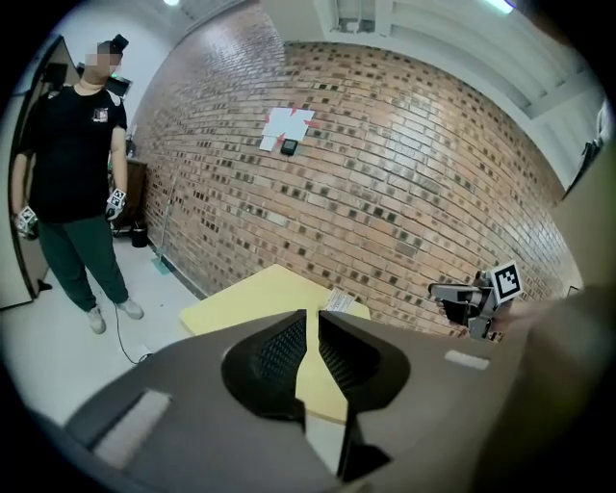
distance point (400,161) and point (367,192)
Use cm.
Around 25.4cm.

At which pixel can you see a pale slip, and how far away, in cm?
(340,300), 52.7cm

